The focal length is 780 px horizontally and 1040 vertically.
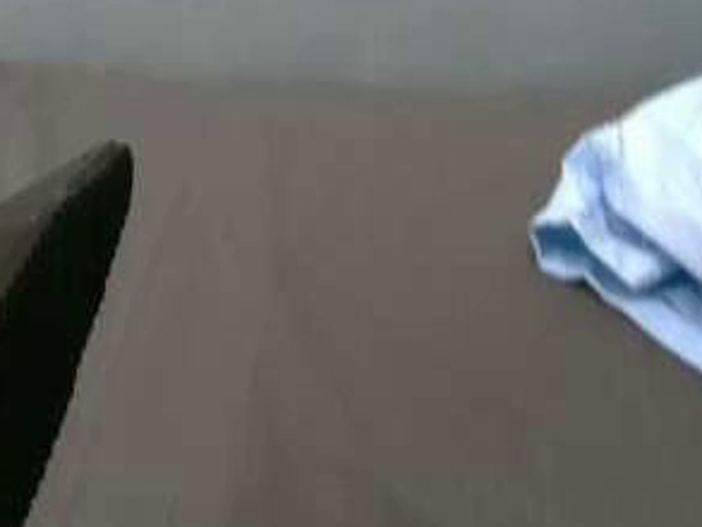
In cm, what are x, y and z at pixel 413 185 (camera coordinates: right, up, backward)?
(4.1, 3.8, -50.3)

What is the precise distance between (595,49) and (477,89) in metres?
0.111

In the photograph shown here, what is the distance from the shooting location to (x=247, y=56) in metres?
0.713

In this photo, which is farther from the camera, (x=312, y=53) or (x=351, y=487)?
(x=312, y=53)

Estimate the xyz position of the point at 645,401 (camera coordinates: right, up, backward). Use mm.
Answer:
(144, -50, -379)

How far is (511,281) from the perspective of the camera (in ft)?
1.438

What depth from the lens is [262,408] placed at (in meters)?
0.374

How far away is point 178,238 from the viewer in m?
0.461

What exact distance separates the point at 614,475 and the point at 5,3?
0.611 m

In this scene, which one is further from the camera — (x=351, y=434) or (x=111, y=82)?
(x=111, y=82)

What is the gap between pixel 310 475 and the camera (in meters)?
0.349

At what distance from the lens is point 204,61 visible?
0.717m

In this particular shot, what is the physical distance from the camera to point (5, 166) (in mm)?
518

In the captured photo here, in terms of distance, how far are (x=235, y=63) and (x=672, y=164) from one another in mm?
422

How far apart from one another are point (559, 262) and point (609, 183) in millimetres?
44

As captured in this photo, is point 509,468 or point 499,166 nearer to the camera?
point 509,468

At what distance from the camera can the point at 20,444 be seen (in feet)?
0.314

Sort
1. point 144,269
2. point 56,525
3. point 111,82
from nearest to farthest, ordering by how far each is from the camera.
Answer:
point 56,525
point 144,269
point 111,82

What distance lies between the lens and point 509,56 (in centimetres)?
70.7

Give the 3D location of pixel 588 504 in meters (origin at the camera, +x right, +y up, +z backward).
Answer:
(0.104, -0.078, -0.342)

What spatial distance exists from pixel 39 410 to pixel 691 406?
34.8 centimetres

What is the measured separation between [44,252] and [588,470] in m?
0.301

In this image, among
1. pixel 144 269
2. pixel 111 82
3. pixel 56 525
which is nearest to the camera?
pixel 56 525
